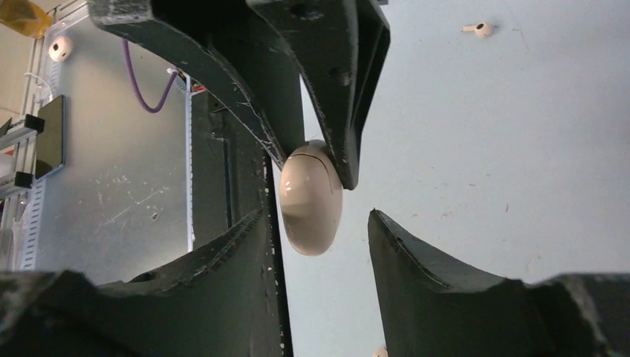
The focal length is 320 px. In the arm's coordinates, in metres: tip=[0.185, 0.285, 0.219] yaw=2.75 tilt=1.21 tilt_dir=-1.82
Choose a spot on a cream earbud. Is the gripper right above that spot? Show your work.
Cream earbud: pixel (482, 29)
Where the gripper would land: (316, 216)
Error right in the picture: about 0.121 m
Error up in the picture: about 0.229 m
Picture right, in the arm's axes = (cos(yaw), sin(yaw)) = (cos(2.75), sin(2.75)) = (-0.924, 0.382)
Picture up, in the arm's axes = (-sin(yaw), cos(yaw)) = (-0.382, -0.924)
Move = error right * picture right + error up * picture up = 0.121 * (-0.924, 0.382) + 0.229 * (-0.382, -0.924) = (-0.199, -0.165) m
New position = tip + move = (0.185, 0.285) + (-0.199, -0.165) = (-0.014, 0.120) m
Length of the move = sqrt((-0.199)^2 + (-0.165)^2) = 0.259 m
Lined up (within 0.02 m)? 0.259 >= 0.02, so no
